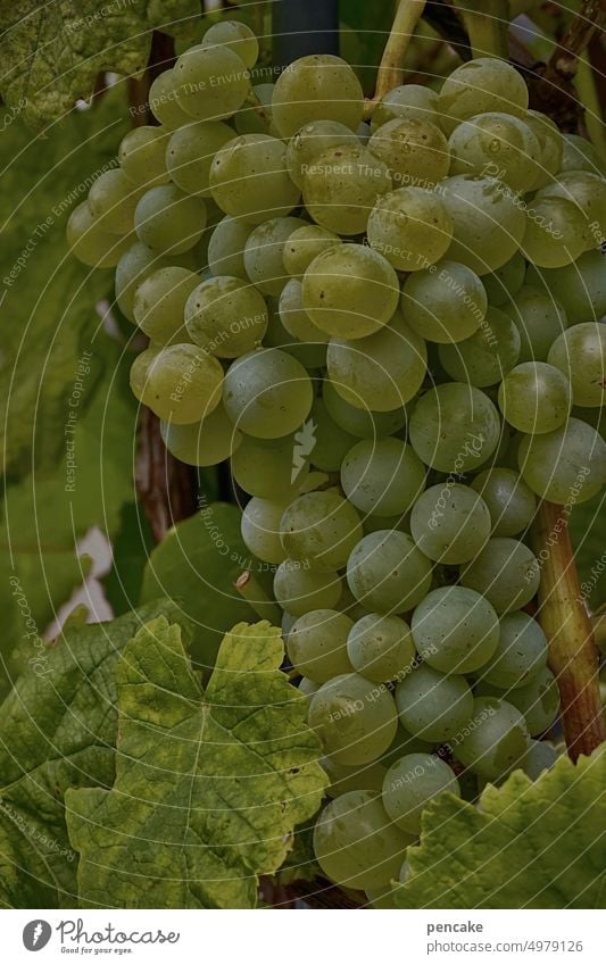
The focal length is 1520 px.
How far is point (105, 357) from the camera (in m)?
0.32
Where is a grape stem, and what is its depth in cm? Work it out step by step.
Position in the image: (569, 633)
Edges: (544, 501), (587, 754)
Apparent size = √((587 − 544)² + (754 − 501)²) = 257 px
Actual size ≈ 4.3 cm
Distance = focal length × actual size ÷ apparent size = 1520 × 4.3 ÷ 257 = 25.4 cm
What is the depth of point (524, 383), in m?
0.24
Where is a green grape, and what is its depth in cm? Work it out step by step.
Position in the image: (483, 221)
Edges: (468, 174), (496, 269)
Apparent size = √((496 − 468)² + (269 − 174)²) = 99 px
Actual size ≈ 1.6 cm
Distance = focal length × actual size ÷ apparent size = 1520 × 1.6 ÷ 99 = 24.6 cm
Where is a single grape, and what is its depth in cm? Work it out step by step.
Position in the image: (358, 841)
Edges: (335, 798), (382, 886)
Apparent size = √((382 − 335)² + (886 − 798)²) = 100 px
Actual size ≈ 1.6 cm
Distance = focal length × actual size ÷ apparent size = 1520 × 1.6 ÷ 100 = 24.3 cm
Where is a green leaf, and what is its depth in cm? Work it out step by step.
Position in the image: (198, 776)
Edges: (143, 906), (264, 622)
Apparent size = √((264 − 143)² + (906 − 622)²) = 309 px
Actual size ≈ 5.4 cm
Distance = focal length × actual size ÷ apparent size = 1520 × 5.4 ÷ 309 = 26.6 cm
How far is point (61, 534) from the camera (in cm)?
32.0
